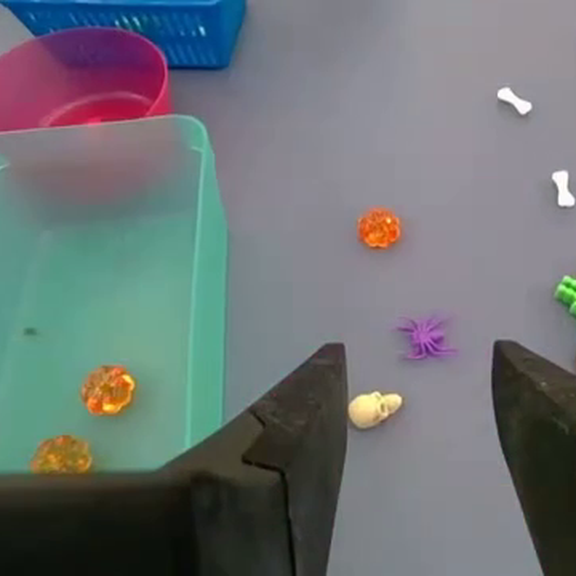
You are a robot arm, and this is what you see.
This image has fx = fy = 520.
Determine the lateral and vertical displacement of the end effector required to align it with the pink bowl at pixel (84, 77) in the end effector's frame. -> 0.206 m to the left, then 0.065 m up
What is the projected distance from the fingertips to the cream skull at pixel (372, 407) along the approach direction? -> about 0.106 m
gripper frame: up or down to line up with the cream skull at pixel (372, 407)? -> down
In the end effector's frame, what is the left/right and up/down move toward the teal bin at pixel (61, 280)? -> 0.182 m to the left, then 0.043 m down
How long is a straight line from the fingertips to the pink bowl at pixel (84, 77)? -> about 0.357 m
